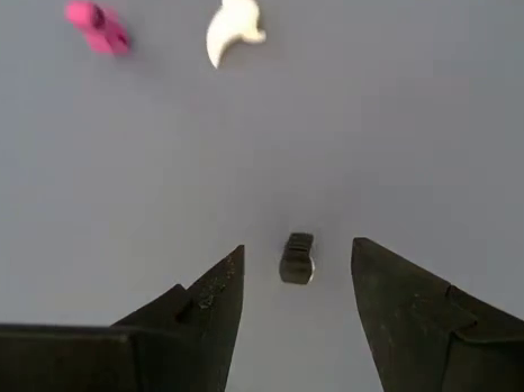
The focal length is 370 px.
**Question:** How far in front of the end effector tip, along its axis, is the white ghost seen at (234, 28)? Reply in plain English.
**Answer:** Roughly 8 cm ahead of the tips.

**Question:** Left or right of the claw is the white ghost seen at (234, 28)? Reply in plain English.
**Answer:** Left!

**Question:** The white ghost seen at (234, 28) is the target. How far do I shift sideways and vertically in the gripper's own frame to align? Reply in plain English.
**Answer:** The gripper should go 2 cm to the left and 7 cm up.

